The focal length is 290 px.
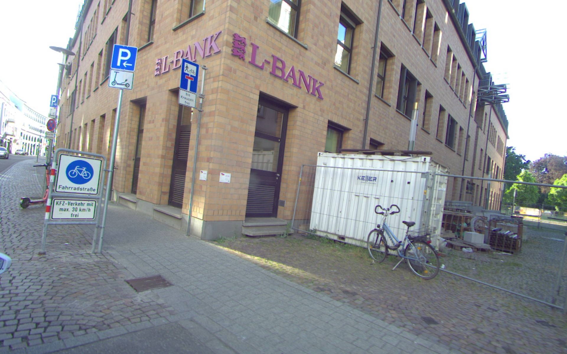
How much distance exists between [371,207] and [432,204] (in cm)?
137

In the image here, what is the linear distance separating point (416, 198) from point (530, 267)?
404 centimetres

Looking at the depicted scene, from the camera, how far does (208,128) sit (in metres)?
6.63

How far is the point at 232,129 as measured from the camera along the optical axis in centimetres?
669

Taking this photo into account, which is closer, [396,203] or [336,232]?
[396,203]

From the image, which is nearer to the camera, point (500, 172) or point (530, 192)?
point (500, 172)

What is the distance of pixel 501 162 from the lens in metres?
44.5

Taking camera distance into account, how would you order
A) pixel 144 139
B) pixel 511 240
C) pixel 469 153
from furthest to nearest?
pixel 469 153
pixel 511 240
pixel 144 139

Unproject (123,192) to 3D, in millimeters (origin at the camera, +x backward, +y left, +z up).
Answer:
(-10364, 5732, -269)

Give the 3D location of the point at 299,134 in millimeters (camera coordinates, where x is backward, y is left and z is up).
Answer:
(-8448, -428, 1393)

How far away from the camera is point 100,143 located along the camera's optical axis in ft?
48.7

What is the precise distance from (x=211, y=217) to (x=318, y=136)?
4.26 meters

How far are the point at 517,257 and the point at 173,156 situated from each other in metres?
11.0

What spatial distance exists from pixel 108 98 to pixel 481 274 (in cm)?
1542

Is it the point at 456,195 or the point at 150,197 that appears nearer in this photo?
the point at 150,197

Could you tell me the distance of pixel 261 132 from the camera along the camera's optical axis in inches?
368

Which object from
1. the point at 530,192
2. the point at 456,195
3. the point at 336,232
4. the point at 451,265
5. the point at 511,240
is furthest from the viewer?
the point at 530,192

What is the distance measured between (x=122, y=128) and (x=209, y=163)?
249 inches

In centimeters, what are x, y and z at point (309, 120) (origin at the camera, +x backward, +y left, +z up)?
(-869, -72, 185)

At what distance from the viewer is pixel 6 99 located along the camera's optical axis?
244ft

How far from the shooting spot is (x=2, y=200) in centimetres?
863

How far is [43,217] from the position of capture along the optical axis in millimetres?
7123

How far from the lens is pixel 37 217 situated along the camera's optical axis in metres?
7.05
